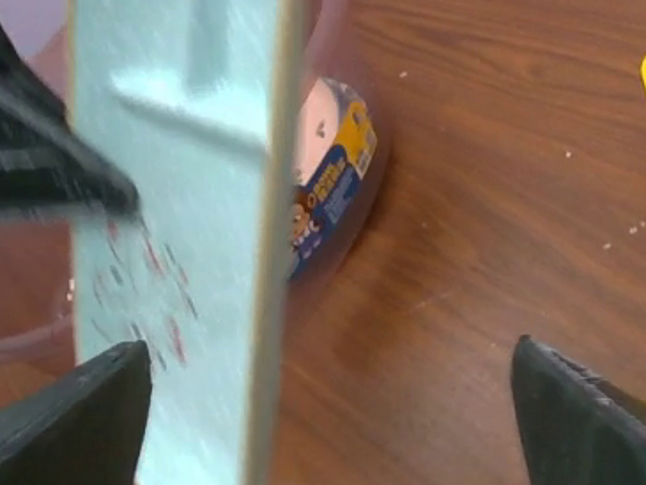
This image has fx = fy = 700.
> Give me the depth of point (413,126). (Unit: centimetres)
59.0cm
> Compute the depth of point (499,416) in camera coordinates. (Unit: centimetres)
41.5cm
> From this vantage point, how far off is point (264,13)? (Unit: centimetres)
20.0cm
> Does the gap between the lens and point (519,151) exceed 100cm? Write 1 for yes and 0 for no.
0
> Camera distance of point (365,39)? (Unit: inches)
27.1in
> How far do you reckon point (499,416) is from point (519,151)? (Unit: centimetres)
20.8cm
